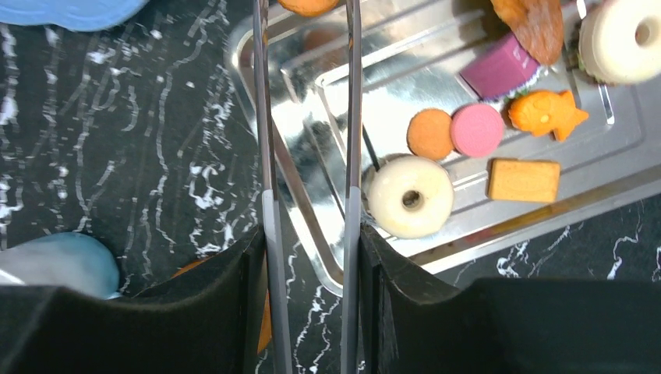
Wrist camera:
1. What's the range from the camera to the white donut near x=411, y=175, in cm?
around 26.6 cm
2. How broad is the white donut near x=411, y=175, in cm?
around 6.7 cm
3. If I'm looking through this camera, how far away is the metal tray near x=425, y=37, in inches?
around 10.8 in
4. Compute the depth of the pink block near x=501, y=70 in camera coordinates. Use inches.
around 9.5 in
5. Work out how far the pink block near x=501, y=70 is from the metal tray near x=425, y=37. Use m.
around 0.068 m
